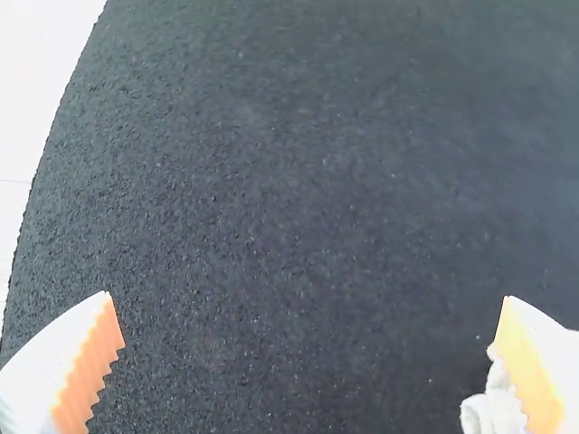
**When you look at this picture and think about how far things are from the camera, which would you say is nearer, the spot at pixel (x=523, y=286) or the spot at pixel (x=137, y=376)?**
the spot at pixel (x=137, y=376)

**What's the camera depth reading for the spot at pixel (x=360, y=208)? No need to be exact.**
approx. 28 centimetres

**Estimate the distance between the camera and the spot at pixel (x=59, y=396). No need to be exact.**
approx. 8 centimetres

